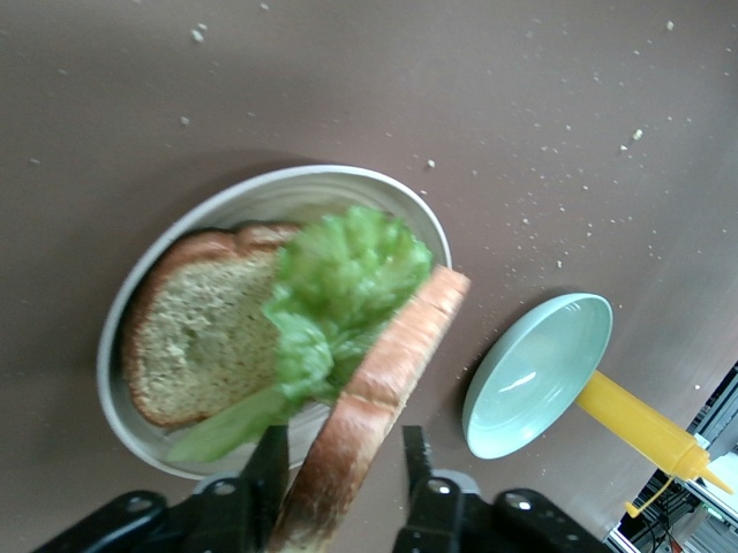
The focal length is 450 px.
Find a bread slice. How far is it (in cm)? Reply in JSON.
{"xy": [198, 346], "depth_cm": 20.7}
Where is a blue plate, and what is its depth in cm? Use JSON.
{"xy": [539, 365], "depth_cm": 47.0}
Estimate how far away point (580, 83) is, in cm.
30.2
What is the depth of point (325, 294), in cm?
18.2
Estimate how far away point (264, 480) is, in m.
0.126
